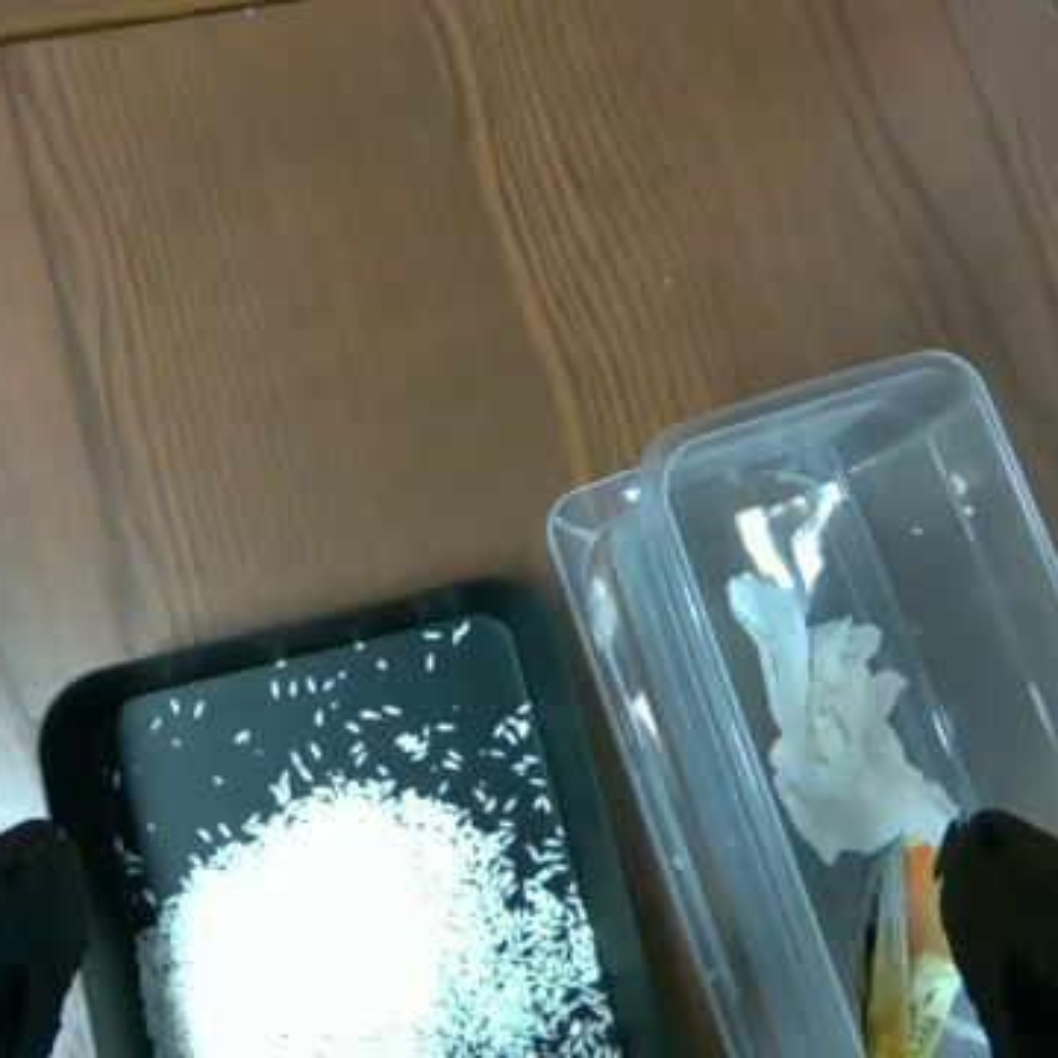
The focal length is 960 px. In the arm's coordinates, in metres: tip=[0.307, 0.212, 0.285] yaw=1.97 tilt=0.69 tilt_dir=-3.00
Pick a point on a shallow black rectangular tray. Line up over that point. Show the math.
Shallow black rectangular tray: at (92, 747)
Going straight down, the gripper lands at: (349, 763)
Error right in the image ≈ -0.098 m
Error up in the image ≈ 0.005 m
Image right, in the arm's axes = (cos(yaw), sin(yaw)) = (cos(1.97), sin(1.97)) = (-0.389, 0.921)
Image up, in the arm's axes = (-sin(yaw), cos(yaw)) = (-0.921, -0.389)
Move = error right × image right + error up × image up = -0.098 × (-0.389, 0.921) + 0.005 × (-0.921, -0.389) = (0.034, -0.092) m
Goal = tip + move = (0.307, 0.212) + (0.034, -0.092) = (0.341, 0.120) m
Distance to move = √(0.034² + (-0.092)²) = 0.098 m
Already lined up (within 0.02 m)? 0.098 ≥ 0.02, so no
